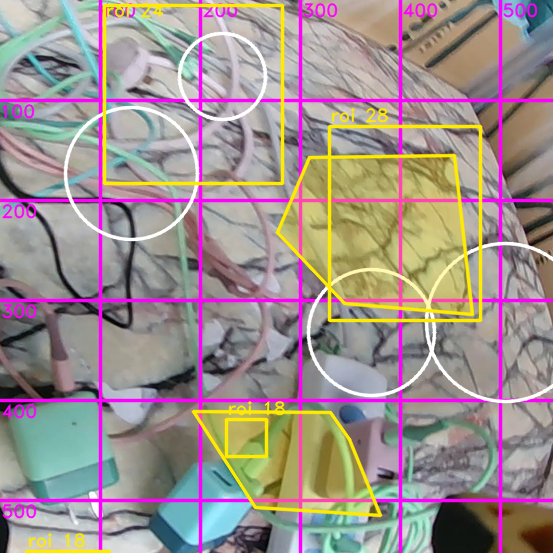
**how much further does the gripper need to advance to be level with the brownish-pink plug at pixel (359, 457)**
The forward distance from the fingertips along the gripper's pointing direction to the brownish-pink plug at pixel (359, 457) is 0.100 m.

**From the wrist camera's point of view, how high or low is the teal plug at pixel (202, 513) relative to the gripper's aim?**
In the tool frame, the up-or-down offset from the tool line to the teal plug at pixel (202, 513) is 0.103 m down.

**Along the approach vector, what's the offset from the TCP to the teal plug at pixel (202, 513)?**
Only counting the approach direction, the teal plug at pixel (202, 513) is forward of the fingertip plane by 0.076 m.

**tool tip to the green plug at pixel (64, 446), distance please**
The distance separating the green plug at pixel (64, 446) from the fingertips is 0.128 m.

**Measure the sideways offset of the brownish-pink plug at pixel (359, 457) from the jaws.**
The lateral offset of the brownish-pink plug at pixel (359, 457) from the gripper fingertips is 0.077 m right.

